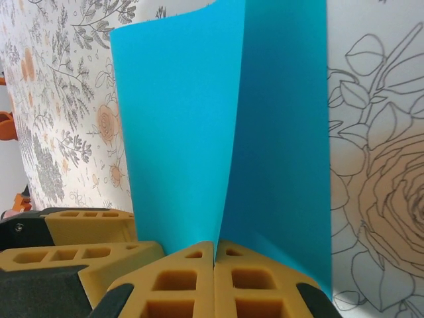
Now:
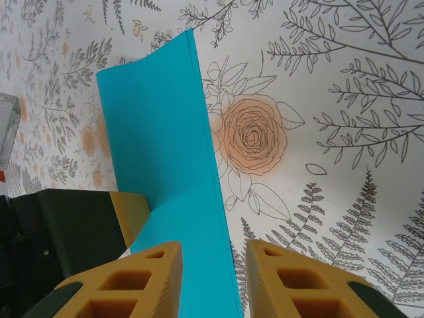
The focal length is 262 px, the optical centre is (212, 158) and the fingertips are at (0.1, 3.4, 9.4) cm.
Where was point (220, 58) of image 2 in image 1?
[395, 29]
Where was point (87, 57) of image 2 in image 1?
[105, 4]
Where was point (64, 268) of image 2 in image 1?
out of view
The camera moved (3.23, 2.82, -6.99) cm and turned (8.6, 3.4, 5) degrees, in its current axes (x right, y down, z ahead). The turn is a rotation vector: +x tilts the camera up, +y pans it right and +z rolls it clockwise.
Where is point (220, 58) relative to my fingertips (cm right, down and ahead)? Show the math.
In image 1: (395, 29)
Lens distortion: small
Without the rotation = (395, 29) rotated by (-8.6, -3.4, -5) degrees = (354, 65)
Parallax in x = 354 − 220 = 134 px
Pixels from centre = 354 − 212 = 142 px
Depth = (focal length × move right − pixels from centre × move ahead) ÷ parallax = (262 × 3.23 − 142 × (-6.99)) ÷ 134 = (846.26 − (-992.58)) ÷ 134 = 1838.84 ÷ 134 = 13.7 cm
Right of the camera = (x − centre x) × depth ÷ focal length = (220 − 212) × 13.7 ÷ 262 = 0.4 cm
Down from the camera = (y − centre y) × depth ÷ focal length = (58 − 158) × 13.7 ÷ 262 = -5.2 cm
From the fingertips = (right, down, depth) − fingertips = (0.4, -5.2, 13.7) − (0.1, 3.4, 9.4) = (0.3, -8.6, 4.3) cm
If I closed now, would that point be between the fingertips? no
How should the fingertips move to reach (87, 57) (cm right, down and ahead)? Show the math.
In image 1: (105, 4)
Lens distortion: small
Without the rotation = (105, 4) rotated by (-8.6, -3.4, -5) degrees = (84, 59)
Parallax in x = 84 − 87 = -3 px, too small to triangulate
Depth ≈ 23.5 cm
Right of the camera ≈ -11.4 cm
Down from the camera ≈ -9.1 cm
From the fingertips = (right, down, depth) − fingertips = (-11.4, -9.1, 23.5) − (0.1, 3.4, 9.4) = (-11.5, -12.5, 14.1) cm
If I closed now, would that point be between the fingertips? no
